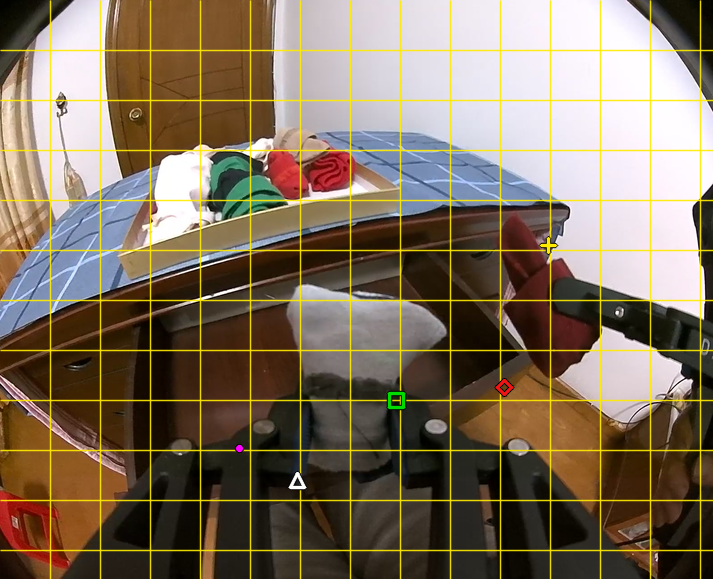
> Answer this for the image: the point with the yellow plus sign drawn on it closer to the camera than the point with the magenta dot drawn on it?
No
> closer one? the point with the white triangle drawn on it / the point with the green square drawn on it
The point with the white triangle drawn on it
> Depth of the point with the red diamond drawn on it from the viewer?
9.7 inches
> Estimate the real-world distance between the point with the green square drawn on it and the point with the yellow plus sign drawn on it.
26.3 inches
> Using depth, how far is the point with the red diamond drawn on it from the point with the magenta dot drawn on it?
10.6 inches
